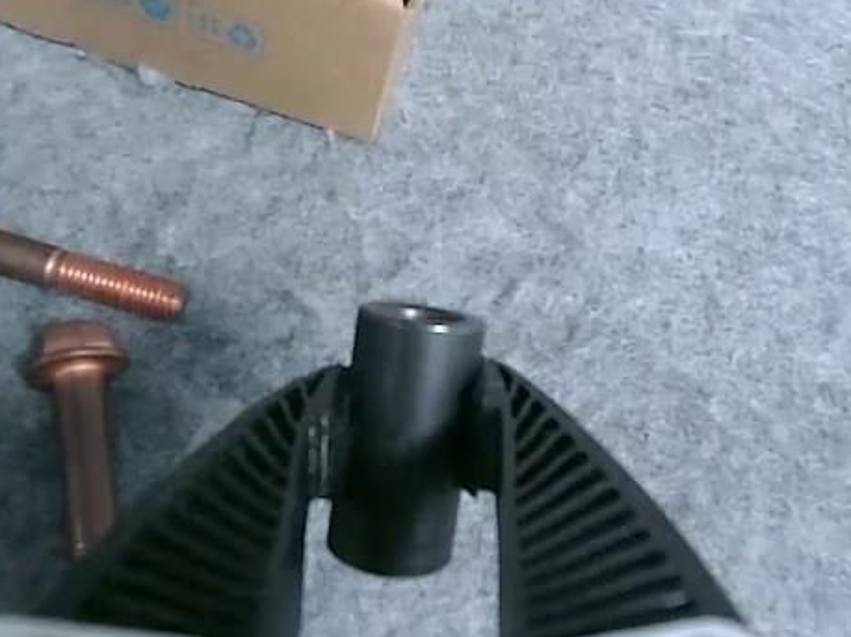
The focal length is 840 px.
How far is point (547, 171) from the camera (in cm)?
24.1
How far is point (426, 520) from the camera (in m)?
0.12
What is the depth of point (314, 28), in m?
0.20
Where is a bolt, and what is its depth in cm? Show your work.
Position in the image: (78, 359)
Opposite edges: (66, 520), (81, 322)
Apparent size = sqrt((81 - 66)**2 + (520 - 322)**2) = 199 px
Physical size ~ 3.9 cm
Depth = focal length * physical size / apparent size = 840 * 3.9 / 199 = 16.5 cm
